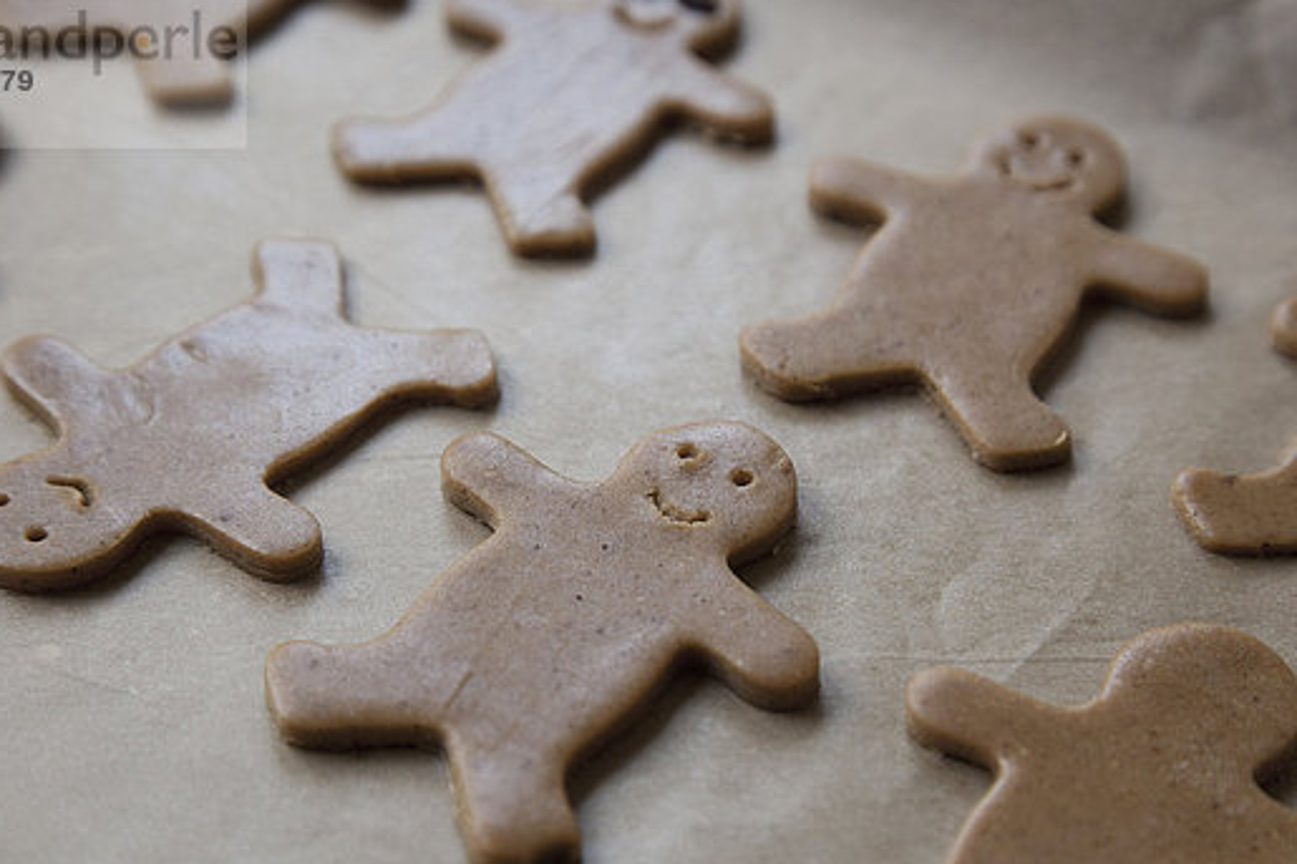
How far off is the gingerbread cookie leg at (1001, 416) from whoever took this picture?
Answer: About 413 mm
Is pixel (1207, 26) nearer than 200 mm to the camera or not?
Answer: No
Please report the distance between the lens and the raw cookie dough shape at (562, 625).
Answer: About 373 mm
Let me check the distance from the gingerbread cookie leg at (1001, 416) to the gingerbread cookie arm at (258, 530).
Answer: About 126 mm
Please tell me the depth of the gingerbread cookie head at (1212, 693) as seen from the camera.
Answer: About 368 mm
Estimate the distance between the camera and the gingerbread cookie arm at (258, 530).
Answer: About 389 mm
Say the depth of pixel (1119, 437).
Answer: About 420 mm
